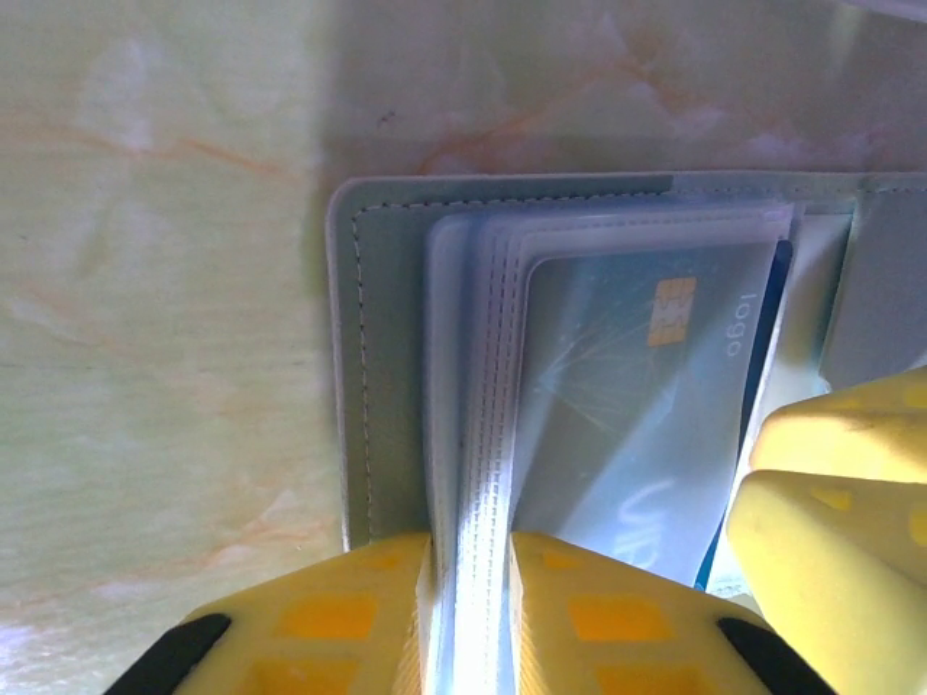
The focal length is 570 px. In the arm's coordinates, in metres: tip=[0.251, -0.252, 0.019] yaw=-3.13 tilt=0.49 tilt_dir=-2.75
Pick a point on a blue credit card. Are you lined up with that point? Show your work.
Blue credit card: at (638, 391)
Going straight down, the gripper lands at: (470, 524)
Gap right in the picture ≈ 0.026 m
Gap up in the picture ≈ 0.022 m
Picture right, in the arm's axes = (cos(yaw), sin(yaw)) = (cos(-3.13), sin(-3.13)) = (-1.000, -0.012)
Picture up, in the arm's axes = (-sin(yaw), cos(yaw)) = (0.012, -1.000)
Move = gap right × picture right + gap up × picture up = 0.026 × (-1.000, -0.012) + 0.022 × (0.012, -1.000) = (-0.026, -0.022) m
New position = tip + move = (0.251, -0.252) + (-0.026, -0.022) = (0.225, -0.274) m
Distance to move = √((-0.026)² + (-0.022)²) = 0.034 m
Lined up (within 0.02 m)? 0.034 ≥ 0.02, so no
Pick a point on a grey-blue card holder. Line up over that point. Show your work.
Grey-blue card holder: at (384, 364)
Going straight down, the gripper lands at: (470, 524)
Gap right in the picture ≈ -0.013 m
Gap up in the picture ≈ 0.029 m
Picture right, in the arm's axes = (cos(yaw), sin(yaw)) = (cos(-3.13), sin(-3.13)) = (-1.000, -0.012)
Picture up, in the arm's axes = (-sin(yaw), cos(yaw)) = (0.012, -1.000)
Move = gap right × picture right + gap up × picture up = -0.013 × (-1.000, -0.012) + 0.029 × (0.012, -1.000) = (0.013, -0.029) m
New position = tip + move = (0.251, -0.252) + (0.013, -0.029) = (0.264, -0.281) m
Distance to move = √(0.013² + (-0.029)²) = 0.032 m
Lined up already (within 0.02 m)? 0.032 ≥ 0.02, so no
